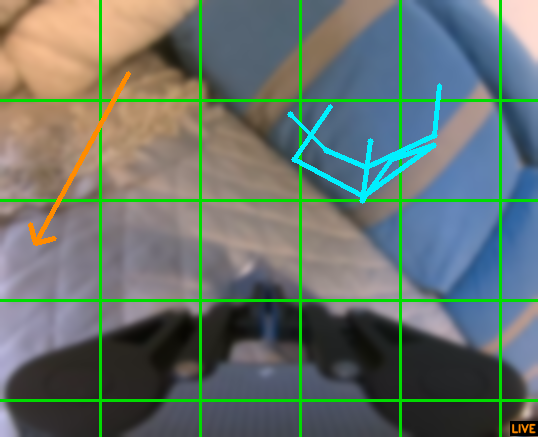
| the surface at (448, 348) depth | 0.060 meters |
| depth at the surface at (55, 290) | 0.123 meters |
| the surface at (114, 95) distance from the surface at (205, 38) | 0.145 meters |
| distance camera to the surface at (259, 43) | 0.292 meters |
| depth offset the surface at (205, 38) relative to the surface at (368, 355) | 0.222 meters |
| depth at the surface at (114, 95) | 0.241 meters |
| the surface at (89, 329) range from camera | 0.125 meters |
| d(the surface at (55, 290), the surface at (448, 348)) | 0.200 meters |
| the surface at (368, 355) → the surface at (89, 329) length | 0.152 meters |
